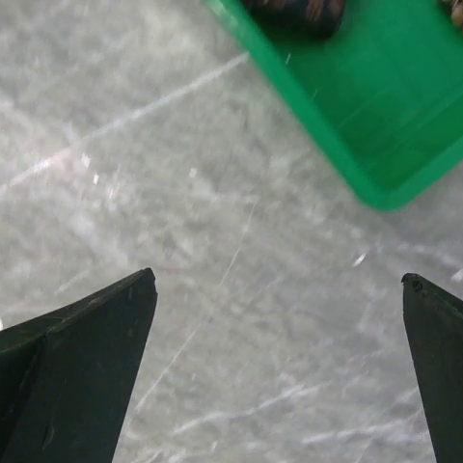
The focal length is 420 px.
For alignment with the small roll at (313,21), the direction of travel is right.
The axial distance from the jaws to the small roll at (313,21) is 151 millimetres.
